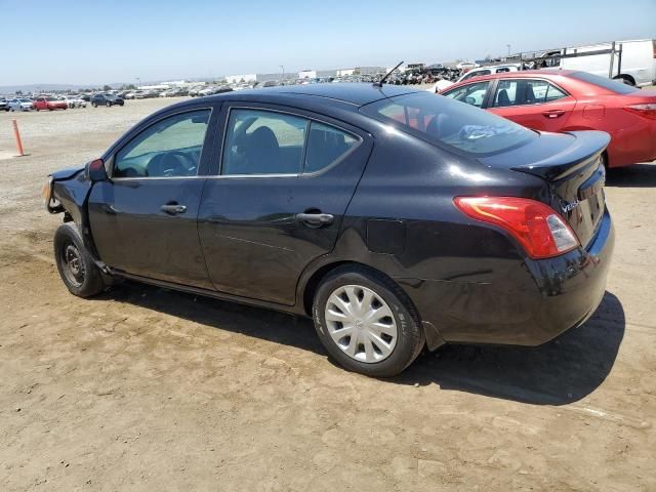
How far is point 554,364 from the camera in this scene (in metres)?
3.37

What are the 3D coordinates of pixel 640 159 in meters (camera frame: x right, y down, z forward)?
(4.10, -1.14, 7.38)

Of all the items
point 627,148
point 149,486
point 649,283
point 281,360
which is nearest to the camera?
point 149,486

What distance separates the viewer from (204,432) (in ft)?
9.77

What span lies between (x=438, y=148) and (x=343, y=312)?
108 cm

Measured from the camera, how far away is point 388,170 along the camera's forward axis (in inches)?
121

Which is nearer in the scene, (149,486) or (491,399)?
(149,486)

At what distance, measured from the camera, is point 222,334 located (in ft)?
13.6

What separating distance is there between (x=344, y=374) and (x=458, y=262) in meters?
1.08

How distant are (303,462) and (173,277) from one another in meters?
1.94

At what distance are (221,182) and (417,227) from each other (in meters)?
1.45

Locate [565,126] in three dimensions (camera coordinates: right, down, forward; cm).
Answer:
(324, -163, 768)

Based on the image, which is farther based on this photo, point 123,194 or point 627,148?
point 627,148

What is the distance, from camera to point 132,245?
4293 millimetres

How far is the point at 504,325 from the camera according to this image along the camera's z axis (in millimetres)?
2861

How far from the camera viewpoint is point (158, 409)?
3223mm

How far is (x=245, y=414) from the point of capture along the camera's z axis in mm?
3109

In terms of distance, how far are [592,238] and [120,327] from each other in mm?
3420

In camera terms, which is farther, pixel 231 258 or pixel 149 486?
pixel 231 258

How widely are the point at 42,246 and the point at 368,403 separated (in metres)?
5.23

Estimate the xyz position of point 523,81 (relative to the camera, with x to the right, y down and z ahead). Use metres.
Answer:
(2.81, -2.37, 8.09)

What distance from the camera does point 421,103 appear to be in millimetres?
3730

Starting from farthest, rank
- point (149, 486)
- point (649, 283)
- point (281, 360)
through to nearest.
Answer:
point (649, 283) → point (281, 360) → point (149, 486)
